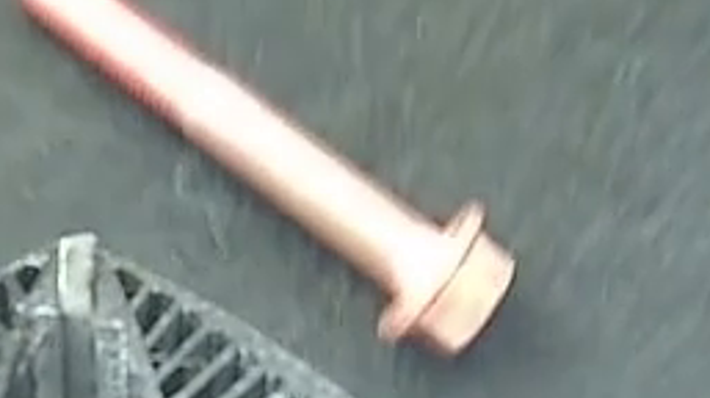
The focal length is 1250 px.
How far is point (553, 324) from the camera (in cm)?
16.7
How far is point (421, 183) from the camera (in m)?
0.168
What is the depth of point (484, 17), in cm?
17.1
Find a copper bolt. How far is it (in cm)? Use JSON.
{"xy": [261, 142], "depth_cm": 16.0}
